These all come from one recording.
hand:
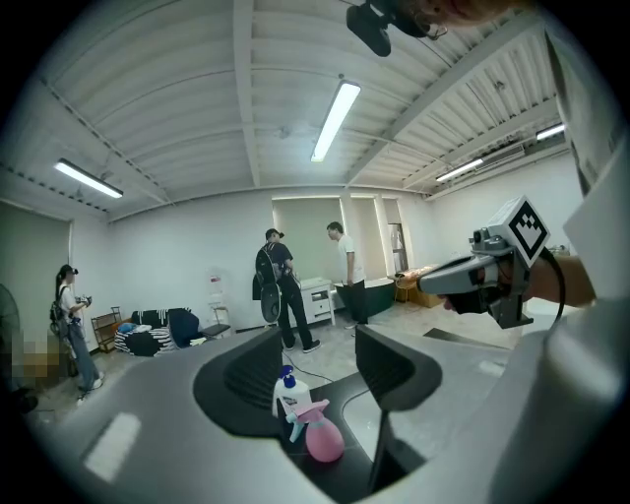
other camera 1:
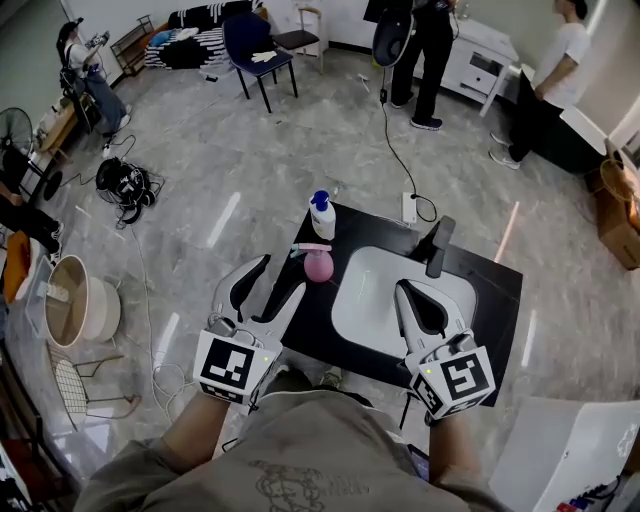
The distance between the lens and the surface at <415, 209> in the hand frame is 3.73 metres.
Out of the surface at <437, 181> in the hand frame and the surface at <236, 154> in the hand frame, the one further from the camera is the surface at <437, 181> in the hand frame.
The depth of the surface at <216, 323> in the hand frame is 1.95 metres.
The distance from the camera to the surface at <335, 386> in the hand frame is 0.41 metres.
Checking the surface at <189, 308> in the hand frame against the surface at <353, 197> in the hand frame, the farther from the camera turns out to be the surface at <353, 197> in the hand frame.
